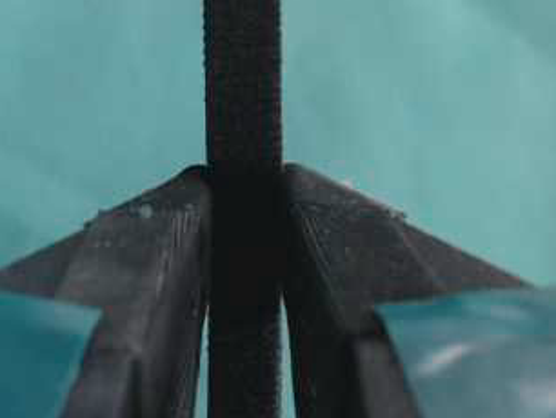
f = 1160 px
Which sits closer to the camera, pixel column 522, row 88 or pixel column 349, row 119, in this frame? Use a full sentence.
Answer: From the camera's viewpoint, the closer of pixel column 522, row 88 and pixel column 349, row 119 is pixel column 349, row 119.
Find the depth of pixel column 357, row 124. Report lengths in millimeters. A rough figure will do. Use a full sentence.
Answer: In camera coordinates, pixel column 357, row 124 has a depth of 548 mm.
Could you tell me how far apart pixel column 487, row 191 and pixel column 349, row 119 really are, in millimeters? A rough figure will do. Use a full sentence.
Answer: The segment joining pixel column 487, row 191 and pixel column 349, row 119 has a length of 88 mm.
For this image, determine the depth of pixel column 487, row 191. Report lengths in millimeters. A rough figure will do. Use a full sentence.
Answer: The depth of pixel column 487, row 191 is 585 mm.
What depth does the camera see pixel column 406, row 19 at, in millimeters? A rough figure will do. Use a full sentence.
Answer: The depth of pixel column 406, row 19 is 604 mm.
